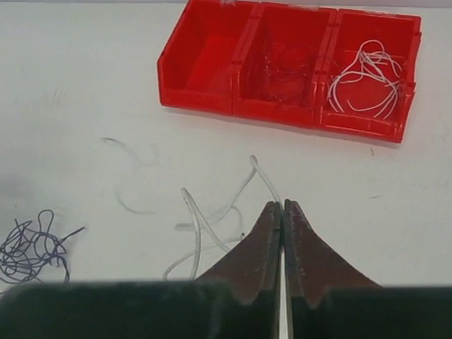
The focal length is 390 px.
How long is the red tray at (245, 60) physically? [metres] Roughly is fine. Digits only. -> 0.36
